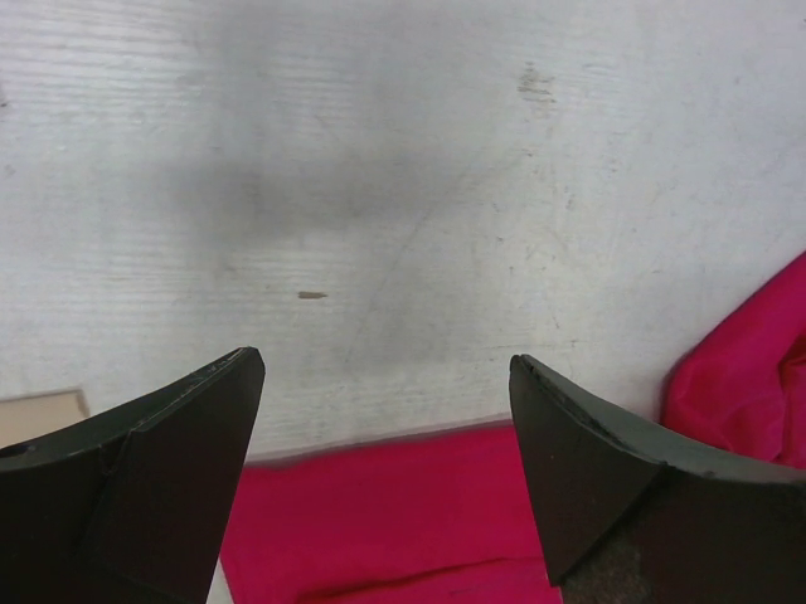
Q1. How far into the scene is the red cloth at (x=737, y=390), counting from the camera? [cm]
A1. About 30.5 cm.

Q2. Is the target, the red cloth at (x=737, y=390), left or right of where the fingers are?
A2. Right.

